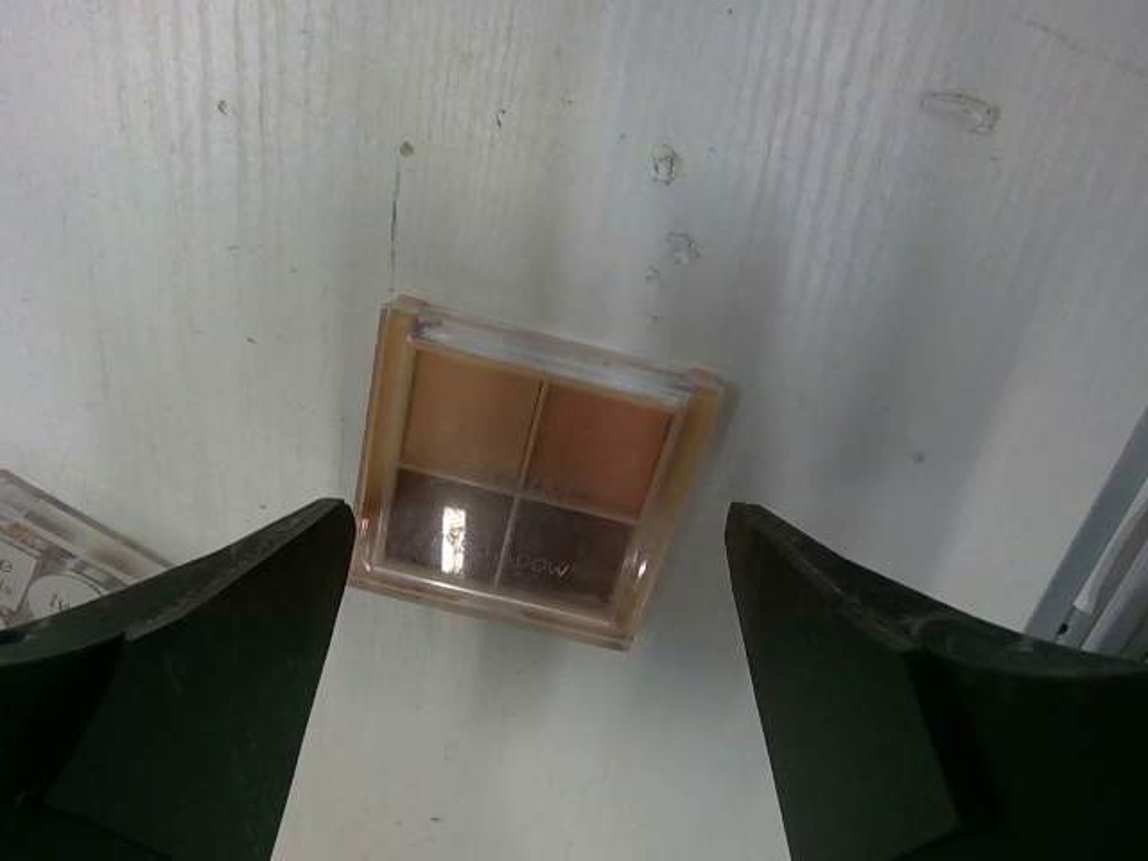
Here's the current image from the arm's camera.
Q1. How broad is the square peach compact?
A1. ~6.9 cm

Q2. What depth would a depth sensor at the camera report for the square peach compact?
A2. ~15.0 cm

